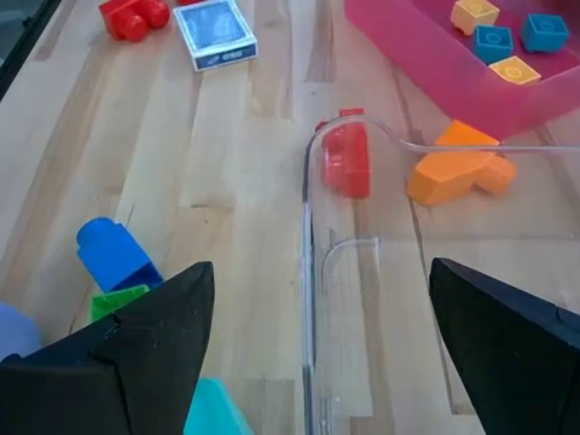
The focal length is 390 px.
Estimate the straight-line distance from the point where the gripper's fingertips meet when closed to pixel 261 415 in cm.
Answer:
14.5

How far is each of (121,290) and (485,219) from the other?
9.98 inches

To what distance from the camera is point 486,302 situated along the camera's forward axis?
3.17 inches

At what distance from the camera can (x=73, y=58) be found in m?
0.404

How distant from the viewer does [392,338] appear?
24.0 cm

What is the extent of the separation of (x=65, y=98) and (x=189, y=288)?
14.24 inches

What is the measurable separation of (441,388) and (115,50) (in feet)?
1.395

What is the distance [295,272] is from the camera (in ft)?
0.875

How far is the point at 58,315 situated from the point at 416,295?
231mm

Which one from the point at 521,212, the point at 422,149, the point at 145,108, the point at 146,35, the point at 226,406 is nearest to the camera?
the point at 226,406

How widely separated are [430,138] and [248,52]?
0.196m

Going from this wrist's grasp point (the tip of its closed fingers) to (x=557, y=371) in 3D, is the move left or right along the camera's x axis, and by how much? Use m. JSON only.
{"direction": "right", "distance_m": 0.032}

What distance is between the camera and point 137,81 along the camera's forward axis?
38.1 cm

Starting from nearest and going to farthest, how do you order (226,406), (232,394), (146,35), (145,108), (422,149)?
(226,406) → (232,394) → (422,149) → (145,108) → (146,35)

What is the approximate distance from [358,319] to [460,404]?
0.239 feet

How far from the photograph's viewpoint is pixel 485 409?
0.271 ft

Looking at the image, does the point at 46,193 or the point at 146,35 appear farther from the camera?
the point at 146,35

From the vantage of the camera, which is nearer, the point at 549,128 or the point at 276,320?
the point at 276,320

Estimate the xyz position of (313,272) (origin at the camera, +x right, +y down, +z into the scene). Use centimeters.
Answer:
(1.6, 3.7, 26.6)

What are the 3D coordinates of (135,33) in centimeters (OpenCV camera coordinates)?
(-16.0, -19.2, 40.8)

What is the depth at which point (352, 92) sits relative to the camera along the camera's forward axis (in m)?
0.365

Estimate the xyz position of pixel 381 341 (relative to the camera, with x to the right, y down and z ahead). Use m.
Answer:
(0.056, 0.076, 0.240)

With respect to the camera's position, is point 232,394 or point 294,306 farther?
point 294,306

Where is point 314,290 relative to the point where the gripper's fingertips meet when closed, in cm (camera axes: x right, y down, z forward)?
(0.5, 3.0, 15.0)

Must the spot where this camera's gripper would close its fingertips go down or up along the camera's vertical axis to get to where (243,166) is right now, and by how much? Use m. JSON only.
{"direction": "up", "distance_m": 0.060}

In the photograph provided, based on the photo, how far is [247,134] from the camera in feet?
1.109

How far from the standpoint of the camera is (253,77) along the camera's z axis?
14.95 inches
